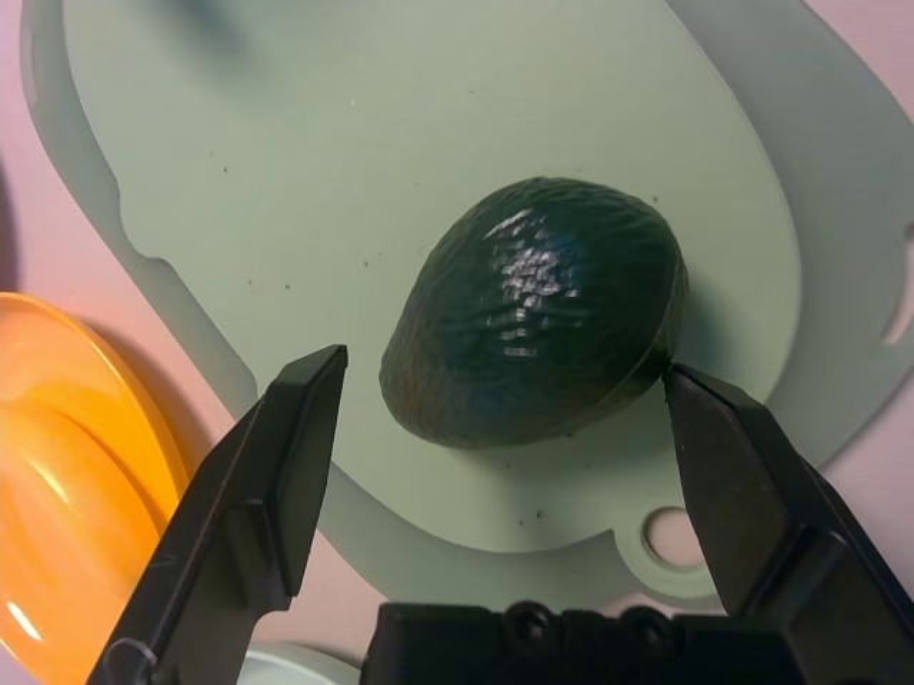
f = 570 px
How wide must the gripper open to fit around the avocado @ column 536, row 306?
0.06 metres
